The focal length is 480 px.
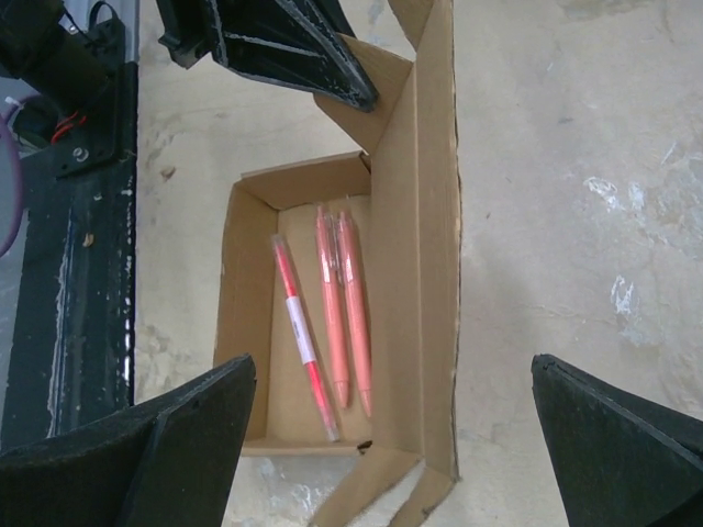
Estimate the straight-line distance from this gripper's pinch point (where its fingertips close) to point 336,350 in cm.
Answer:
18.5

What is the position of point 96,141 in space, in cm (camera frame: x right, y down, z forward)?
(-24.8, -12.0, 49.2)

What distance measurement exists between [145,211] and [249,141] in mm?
114

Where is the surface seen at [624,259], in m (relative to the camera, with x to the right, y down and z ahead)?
(0.176, -0.003, 0.290)

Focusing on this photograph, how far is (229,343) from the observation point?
0.323 meters

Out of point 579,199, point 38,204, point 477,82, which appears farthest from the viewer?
point 38,204

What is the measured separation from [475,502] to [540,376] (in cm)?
17.4

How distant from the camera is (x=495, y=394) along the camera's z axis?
11.33 inches

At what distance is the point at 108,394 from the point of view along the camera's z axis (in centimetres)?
38.3

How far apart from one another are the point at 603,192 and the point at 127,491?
0.322m

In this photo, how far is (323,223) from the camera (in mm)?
367

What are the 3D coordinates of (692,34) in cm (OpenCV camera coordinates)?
(25.5, -17.2, 33.1)

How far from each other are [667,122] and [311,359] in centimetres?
30.0

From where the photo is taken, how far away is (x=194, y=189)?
43.9 centimetres

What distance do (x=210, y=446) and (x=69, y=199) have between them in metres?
0.445

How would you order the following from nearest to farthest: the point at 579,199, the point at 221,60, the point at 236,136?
the point at 221,60 < the point at 579,199 < the point at 236,136

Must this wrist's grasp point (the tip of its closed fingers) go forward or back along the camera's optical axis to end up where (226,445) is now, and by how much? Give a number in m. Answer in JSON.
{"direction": "back", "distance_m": 0.020}

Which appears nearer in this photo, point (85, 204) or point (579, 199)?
point (579, 199)

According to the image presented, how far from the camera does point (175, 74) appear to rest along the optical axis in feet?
1.675

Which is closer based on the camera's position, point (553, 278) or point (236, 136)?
point (553, 278)

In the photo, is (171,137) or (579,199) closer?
(579,199)

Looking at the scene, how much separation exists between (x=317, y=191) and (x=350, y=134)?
81 millimetres

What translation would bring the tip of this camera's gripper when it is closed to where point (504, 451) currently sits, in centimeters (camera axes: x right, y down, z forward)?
(7.9, 7.5, 12.9)

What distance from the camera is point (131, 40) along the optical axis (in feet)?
1.819

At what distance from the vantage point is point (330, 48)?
0.234 m

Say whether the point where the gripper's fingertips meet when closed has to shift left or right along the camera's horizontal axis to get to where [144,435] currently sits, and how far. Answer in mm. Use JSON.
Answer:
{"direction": "left", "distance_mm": 49}

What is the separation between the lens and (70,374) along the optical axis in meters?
0.401
